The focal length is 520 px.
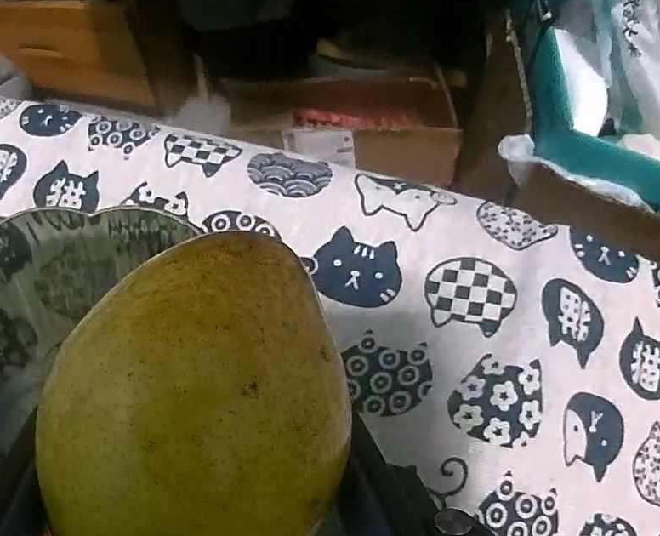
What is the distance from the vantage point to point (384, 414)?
0.200 metres

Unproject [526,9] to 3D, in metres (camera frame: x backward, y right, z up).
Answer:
(-0.384, 0.177, 0.211)

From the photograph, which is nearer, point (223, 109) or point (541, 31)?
point (541, 31)

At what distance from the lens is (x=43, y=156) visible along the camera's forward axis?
0.827ft

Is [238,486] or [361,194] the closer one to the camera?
[238,486]

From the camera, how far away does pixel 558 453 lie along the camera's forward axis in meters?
0.187

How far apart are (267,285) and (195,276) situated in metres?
0.013

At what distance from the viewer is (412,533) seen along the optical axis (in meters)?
0.075

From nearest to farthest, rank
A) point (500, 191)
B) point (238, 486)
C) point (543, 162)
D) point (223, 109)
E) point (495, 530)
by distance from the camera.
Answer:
point (238, 486) → point (495, 530) → point (543, 162) → point (500, 191) → point (223, 109)

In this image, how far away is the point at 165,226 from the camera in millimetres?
211

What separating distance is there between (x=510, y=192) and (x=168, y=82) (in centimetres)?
53.3

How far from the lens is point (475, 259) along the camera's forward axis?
22.6 cm

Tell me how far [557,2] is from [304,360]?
0.474 metres

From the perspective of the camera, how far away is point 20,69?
0.704 meters

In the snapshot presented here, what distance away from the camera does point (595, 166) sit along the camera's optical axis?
32.0 cm

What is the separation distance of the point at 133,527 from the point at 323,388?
3.9 cm

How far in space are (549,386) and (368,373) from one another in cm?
7.6

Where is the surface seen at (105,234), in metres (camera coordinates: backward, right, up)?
(-0.238, -0.108, 0.017)

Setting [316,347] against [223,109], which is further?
[223,109]

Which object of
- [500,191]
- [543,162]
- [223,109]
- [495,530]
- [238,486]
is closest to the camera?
[238,486]

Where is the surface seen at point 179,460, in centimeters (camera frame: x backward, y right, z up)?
(-7.0, -2.1, -2.8)

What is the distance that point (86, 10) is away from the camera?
0.576m
